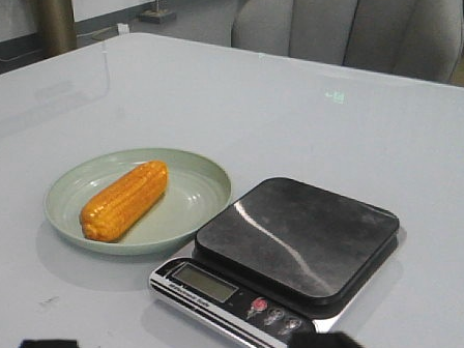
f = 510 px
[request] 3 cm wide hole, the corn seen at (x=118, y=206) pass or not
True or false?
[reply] false
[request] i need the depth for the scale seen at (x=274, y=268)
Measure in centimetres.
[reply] about 40.7 cm
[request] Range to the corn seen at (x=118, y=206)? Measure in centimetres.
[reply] about 49.2 cm
